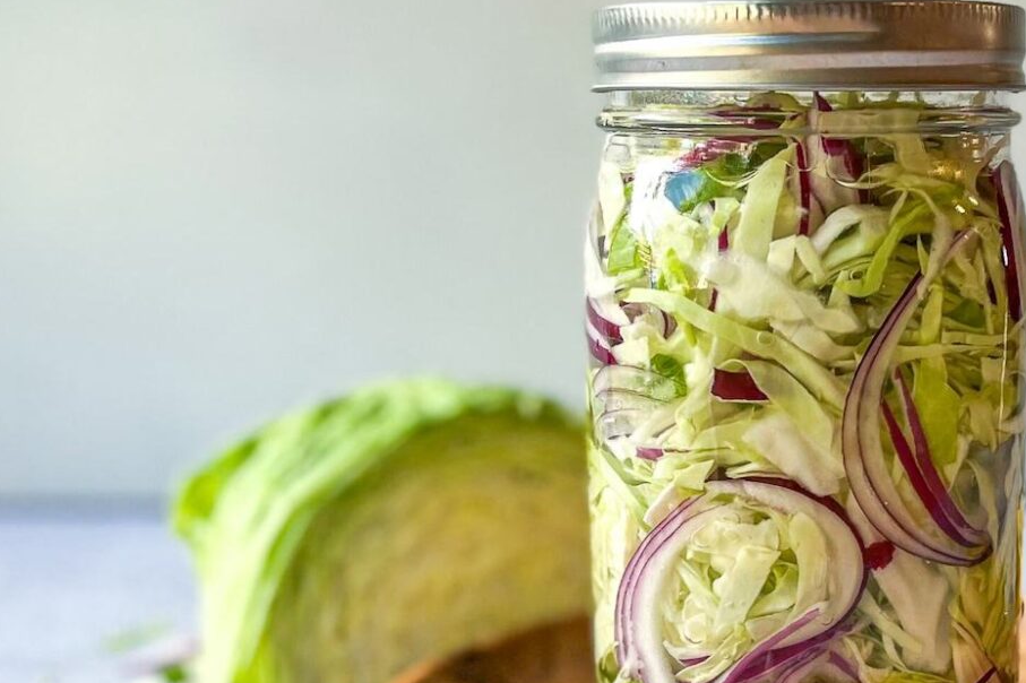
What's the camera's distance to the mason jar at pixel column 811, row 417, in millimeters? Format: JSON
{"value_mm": 520}

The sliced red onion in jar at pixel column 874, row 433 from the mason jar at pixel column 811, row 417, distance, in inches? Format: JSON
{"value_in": 0.5}

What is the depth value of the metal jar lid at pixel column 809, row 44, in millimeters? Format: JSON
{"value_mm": 502}

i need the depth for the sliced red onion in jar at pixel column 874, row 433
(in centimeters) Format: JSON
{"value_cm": 52.3}

